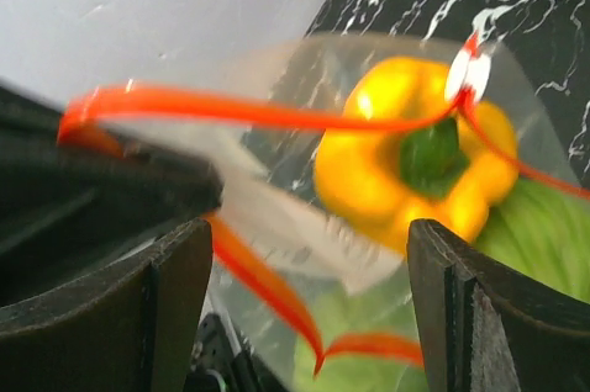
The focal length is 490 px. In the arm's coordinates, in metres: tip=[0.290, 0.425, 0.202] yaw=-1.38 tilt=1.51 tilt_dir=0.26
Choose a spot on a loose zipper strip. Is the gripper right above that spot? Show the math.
Loose zipper strip: at (226, 106)
Going straight down, the gripper lands at: (570, 335)
Offset right in the image ≈ 0.010 m, after correcting for the viewing angle (in raw pixels, the point is left of the landing spot)
Offset up in the image ≈ 0.019 m
Image right, in the arm's axes = (cos(yaw), sin(yaw)) = (cos(-1.38), sin(-1.38)) = (0.190, -0.982)
Image up, in the arm's axes = (-sin(yaw), cos(yaw)) = (0.982, 0.190)
Move = offset right × image right + offset up × image up = 0.010 × (0.190, -0.982) + 0.019 × (0.982, 0.190) = (0.021, -0.006) m
Goal = tip + move = (0.290, 0.425) + (0.021, -0.006) = (0.311, 0.419) m
Distance to move = √(0.021² + (-0.006)²) = 0.022 m
Lined up (within 0.02 m)? 0.022 ≥ 0.02, so no
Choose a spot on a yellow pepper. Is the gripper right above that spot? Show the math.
Yellow pepper: at (416, 162)
Going straight down, the gripper lands at: (570, 335)
Offset right in the image ≈ 0.018 m, after correcting for the viewing angle (in raw pixels, the point is left of the landing spot)
Offset up in the image ≈ 0.033 m
Image right, in the arm's axes = (cos(yaw), sin(yaw)) = (cos(-1.38), sin(-1.38)) = (0.190, -0.982)
Image up, in the arm's axes = (-sin(yaw), cos(yaw)) = (0.982, 0.190)
Move = offset right × image right + offset up × image up = 0.018 × (0.190, -0.982) + 0.033 × (0.982, 0.190) = (0.036, -0.011) m
Goal = tip + move = (0.290, 0.425) + (0.036, -0.011) = (0.326, 0.414) m
Distance to move = √(0.036² + (-0.011)²) = 0.038 m
Lined up (within 0.02 m)? 0.038 ≥ 0.02, so no
